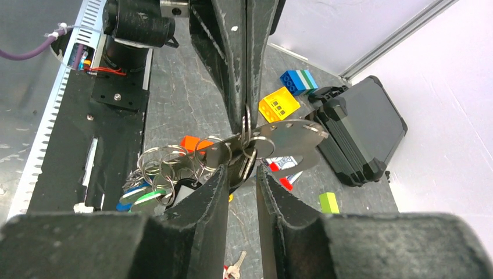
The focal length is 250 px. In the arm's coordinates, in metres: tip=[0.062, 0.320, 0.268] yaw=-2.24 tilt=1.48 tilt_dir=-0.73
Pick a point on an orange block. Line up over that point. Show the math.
Orange block: at (189, 140)
Going straight down, the gripper lands at: (242, 168)
Error right in the picture: about 0.035 m, ignoring height (the point only appears left of the landing spot because of the viewpoint)
Error up in the picture: about 0.159 m
Picture right, in the arm's axes = (cos(yaw), sin(yaw)) = (cos(-2.24), sin(-2.24)) = (-0.620, -0.784)
Picture up, in the arm's axes = (-sin(yaw), cos(yaw)) = (0.784, -0.620)
Move = error right * picture right + error up * picture up = 0.035 * (-0.620, -0.784) + 0.159 * (0.784, -0.620) = (0.103, -0.126) m
Target = tip + move = (0.062, 0.320) + (0.103, -0.126) = (0.165, 0.194) m
Distance to move = sqrt(0.103^2 + (-0.126)^2) = 0.163 m
Lined up before moving (within 0.02 m)? 0.163 >= 0.02, so no
